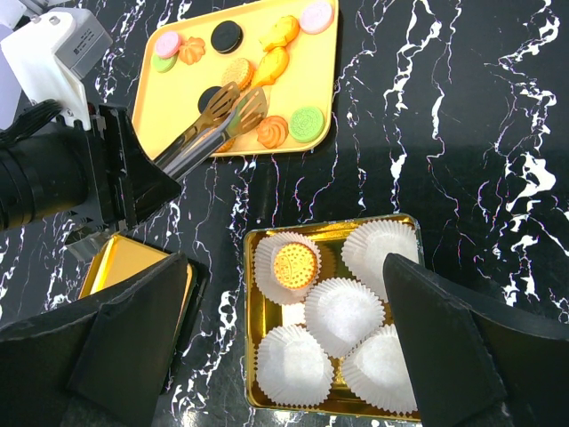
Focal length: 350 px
- Tell me, which is closer to the gripper's fingertips: the yellow tray near column 169, row 95 or the orange swirl near column 271, row 131?
= orange swirl
- From the camera's view, to reach the yellow tray near column 169, row 95, which way must the round orange cookie near column 295, row 266 travel horizontally?
= left
- Which direction on screen, down or up, brings the orange swirl near column 271, row 131 to the round orange cookie near column 295, row 266?
= down
